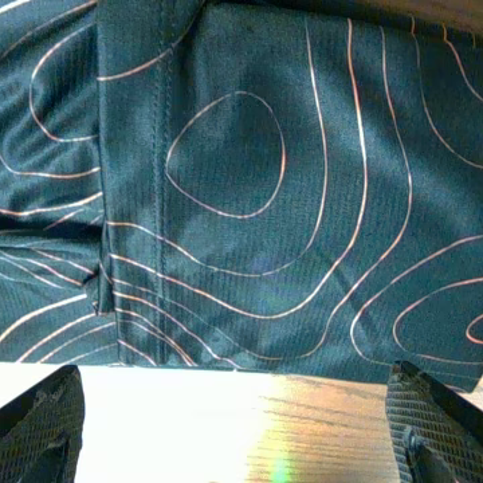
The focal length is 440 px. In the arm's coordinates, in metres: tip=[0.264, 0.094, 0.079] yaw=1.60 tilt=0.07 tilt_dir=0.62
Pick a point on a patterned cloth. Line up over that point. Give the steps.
Patterned cloth: pixel (223, 185)
Where the gripper would land: (225, 232)
Offset right in the image ≈ 0.000 m
Offset up in the image ≈ 0.018 m
Image right, in the arm's axes = (cos(yaw), sin(yaw)) = (cos(1.60), sin(1.60)) = (-0.029, 1.000)
Image up, in the arm's axes = (-sin(yaw), cos(yaw)) = (-1.000, -0.029)
Move = offset right × image right + offset up × image up = 0.000 × (-0.029, 1.000) + 0.018 × (-1.000, -0.029) = (-0.018, -0.001) m
Goal = tip + move = (0.264, 0.094) + (-0.018, -0.001) = (0.246, 0.093) m
Distance to move = √((-0.018)² + (-0.001)²) = 0.018 m
Lined up before the move (within 0.02 m)? 0.018 < 0.02, so yes
